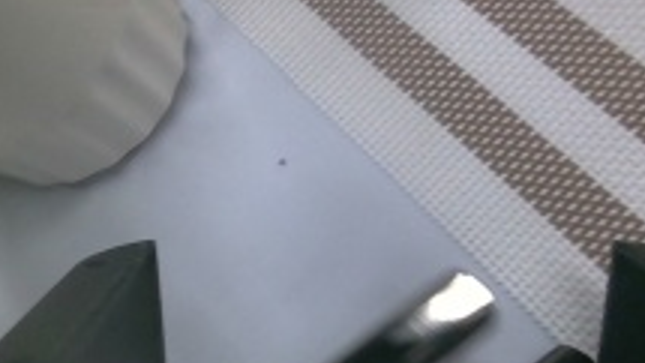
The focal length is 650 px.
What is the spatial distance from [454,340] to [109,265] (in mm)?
65

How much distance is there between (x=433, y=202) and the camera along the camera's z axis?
12.9cm

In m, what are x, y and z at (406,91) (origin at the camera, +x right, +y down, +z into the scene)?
(0.018, -0.018, 0.138)

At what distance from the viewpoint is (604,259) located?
0.116 meters

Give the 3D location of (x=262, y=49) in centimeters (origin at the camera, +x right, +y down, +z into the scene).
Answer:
(-1.4, -3.0, 15.2)

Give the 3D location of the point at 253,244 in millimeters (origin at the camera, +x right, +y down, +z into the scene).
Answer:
(-15, 13, 137)

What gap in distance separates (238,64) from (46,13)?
0.049 m

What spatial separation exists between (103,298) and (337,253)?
0.061 m

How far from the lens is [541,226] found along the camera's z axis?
12.1 cm

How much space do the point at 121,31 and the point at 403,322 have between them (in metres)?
0.078

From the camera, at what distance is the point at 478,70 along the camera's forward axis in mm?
135

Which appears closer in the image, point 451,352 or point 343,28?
point 451,352

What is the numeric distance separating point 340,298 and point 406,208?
0.022m

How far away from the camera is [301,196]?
138mm

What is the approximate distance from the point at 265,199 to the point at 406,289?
0.036 metres

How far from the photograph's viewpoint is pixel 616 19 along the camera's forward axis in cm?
13.0

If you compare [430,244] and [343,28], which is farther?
[343,28]

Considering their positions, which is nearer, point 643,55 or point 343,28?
point 643,55

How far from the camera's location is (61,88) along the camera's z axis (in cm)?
12.3

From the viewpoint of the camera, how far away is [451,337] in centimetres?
12.0

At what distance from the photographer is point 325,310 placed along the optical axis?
12.8cm
